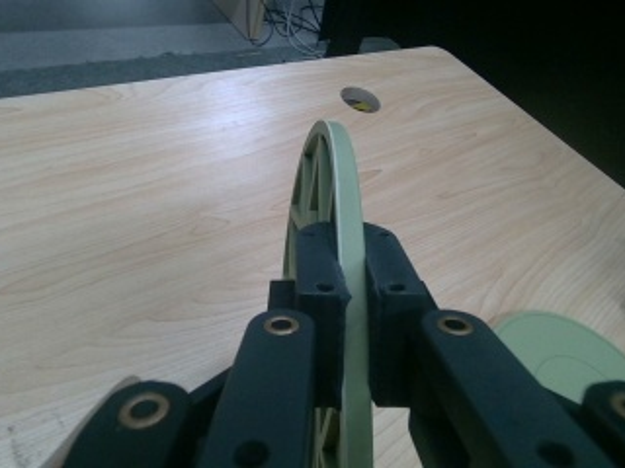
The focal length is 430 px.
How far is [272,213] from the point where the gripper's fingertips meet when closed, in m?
0.24

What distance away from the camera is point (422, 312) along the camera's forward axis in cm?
7.8

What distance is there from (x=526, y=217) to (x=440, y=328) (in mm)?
420

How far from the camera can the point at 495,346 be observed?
6.8 centimetres

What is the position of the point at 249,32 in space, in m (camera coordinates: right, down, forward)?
(-0.251, -0.795, 1.653)

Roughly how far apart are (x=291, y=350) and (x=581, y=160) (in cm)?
60.6

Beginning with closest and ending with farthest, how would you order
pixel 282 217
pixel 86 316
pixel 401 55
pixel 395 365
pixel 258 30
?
pixel 395 365 → pixel 86 316 → pixel 282 217 → pixel 401 55 → pixel 258 30

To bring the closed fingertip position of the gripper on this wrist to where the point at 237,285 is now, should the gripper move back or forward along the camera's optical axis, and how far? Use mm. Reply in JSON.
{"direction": "forward", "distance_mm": 180}

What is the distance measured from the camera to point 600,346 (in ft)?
1.12

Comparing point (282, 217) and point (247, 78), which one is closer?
point (282, 217)

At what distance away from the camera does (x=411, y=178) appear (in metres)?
0.43

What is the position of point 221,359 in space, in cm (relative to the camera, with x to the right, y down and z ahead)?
(-5.6, 7.7, 25.8)

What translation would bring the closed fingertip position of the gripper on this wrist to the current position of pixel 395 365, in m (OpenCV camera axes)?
(0.010, 0.017, -0.033)

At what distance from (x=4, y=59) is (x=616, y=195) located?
152.0cm

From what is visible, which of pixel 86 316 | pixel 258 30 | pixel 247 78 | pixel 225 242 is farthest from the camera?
pixel 258 30

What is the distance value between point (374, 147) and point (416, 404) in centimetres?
38.7

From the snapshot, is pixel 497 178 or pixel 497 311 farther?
pixel 497 178

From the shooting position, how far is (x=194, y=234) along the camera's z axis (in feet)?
1.01

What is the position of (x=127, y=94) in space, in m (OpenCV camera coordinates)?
(-0.171, -0.129, 0.385)

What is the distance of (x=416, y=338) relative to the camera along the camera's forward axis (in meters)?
0.07

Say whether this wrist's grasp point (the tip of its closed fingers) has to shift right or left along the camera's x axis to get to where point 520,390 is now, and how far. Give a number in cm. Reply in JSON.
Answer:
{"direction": "right", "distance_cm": 2.2}

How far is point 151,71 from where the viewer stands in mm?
1366

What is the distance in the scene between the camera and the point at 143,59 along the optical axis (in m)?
1.39

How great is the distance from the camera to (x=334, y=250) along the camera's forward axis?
0.313 ft

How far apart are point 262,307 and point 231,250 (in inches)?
1.99

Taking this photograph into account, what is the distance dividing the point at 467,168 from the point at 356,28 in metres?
1.26

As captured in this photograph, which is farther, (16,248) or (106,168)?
(106,168)
